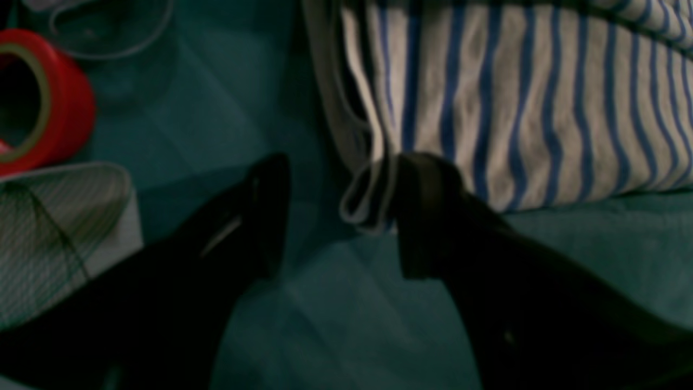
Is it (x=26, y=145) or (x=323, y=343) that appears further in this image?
(x=323, y=343)

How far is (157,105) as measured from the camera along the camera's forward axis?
111 mm

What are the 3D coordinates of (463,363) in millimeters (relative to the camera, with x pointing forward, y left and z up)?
(160, -61, -90)

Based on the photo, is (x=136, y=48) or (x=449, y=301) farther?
(x=449, y=301)

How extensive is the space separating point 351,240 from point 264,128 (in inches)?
2.43

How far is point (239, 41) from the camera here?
11.3cm

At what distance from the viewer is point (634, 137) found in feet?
0.50

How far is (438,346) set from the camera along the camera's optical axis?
0.509 ft

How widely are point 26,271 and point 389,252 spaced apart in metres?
0.14

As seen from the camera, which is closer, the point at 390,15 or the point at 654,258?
the point at 390,15

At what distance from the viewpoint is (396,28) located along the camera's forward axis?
11.7cm

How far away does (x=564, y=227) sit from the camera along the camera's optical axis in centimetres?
15.9

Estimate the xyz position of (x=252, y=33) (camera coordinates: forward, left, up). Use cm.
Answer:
(11.4, 3.9, 6.4)

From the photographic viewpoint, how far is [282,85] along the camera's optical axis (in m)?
0.12

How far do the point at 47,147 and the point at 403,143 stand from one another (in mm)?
125

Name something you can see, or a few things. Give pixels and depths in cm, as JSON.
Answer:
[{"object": "red tape roll", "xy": [43, 102], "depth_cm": 9.1}]

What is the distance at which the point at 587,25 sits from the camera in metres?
0.14

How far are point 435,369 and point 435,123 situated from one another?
12.8 centimetres
